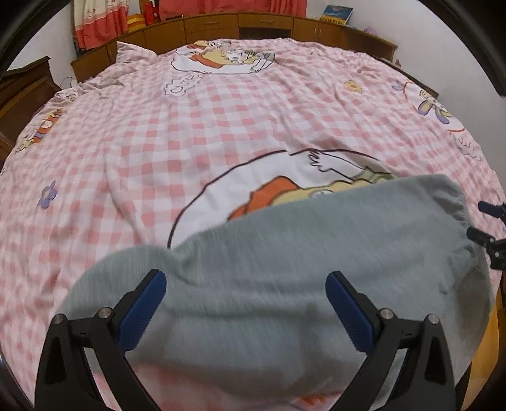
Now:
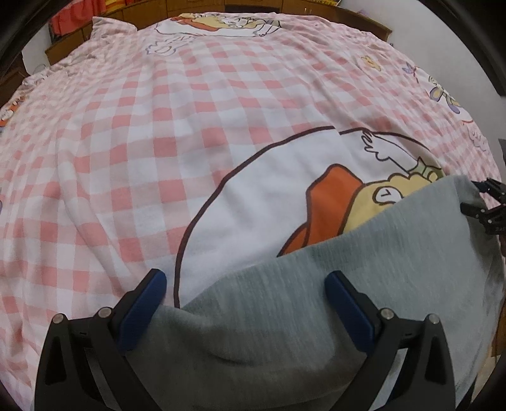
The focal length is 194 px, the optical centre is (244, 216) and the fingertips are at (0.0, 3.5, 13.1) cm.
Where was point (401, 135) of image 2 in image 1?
[348, 150]
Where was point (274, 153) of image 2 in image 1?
[239, 170]
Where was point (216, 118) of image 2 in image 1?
[205, 149]
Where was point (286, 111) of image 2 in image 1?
[252, 141]
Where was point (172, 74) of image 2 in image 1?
[181, 115]
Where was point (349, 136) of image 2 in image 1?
[298, 156]
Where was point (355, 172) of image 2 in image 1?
[295, 180]
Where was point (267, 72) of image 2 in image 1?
[246, 111]
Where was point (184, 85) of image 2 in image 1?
[188, 125]
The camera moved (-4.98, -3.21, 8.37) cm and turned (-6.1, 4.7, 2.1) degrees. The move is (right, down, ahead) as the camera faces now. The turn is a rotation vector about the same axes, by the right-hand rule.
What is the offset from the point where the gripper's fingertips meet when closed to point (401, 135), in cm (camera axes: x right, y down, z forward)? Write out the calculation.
Match in image 1: (348, 150)
Lens distortion: too large to triangulate
Estimated depth ≈ 14.2 cm
Right of the camera ≈ 16.7 cm
Down from the camera ≈ -8.6 cm
From the fingertips = (right, down, depth) − fingertips = (16.7, -8.6, 14.2) − (0.0, 3.5, 13.1) = (16.7, -12.1, 1.1) cm
Between the fingers? no
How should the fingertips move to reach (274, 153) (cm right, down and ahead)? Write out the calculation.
Match in image 1: (239, 170)
Lens distortion: small
Without the rotation = (239, 170) rotated by (6.1, -4.7, -2.1) degrees = (220, 148)
Disparity in x = 220 − 274 = -54 px
Pixels from centre = 220 − 244 = -24 px
Depth = (focal length × move right − pixels from centre × move ahead) ÷ disparity = (194 × (-4.98) − (-24) × 8.37) ÷ (-54) = (-966.12 − (-200.88)) ÷ (-54) = -765.24 ÷ (-54) = 14.2 cm
Right of the camera ≈ 2.3 cm
Down from the camera ≈ -4.8 cm
From the fingertips = (right, down, depth) − fingertips = (2.3, -4.8, 14.2) − (0.0, 3.5, 13.1) = (2.3, -8.3, 1.1) cm
Between the fingers? no
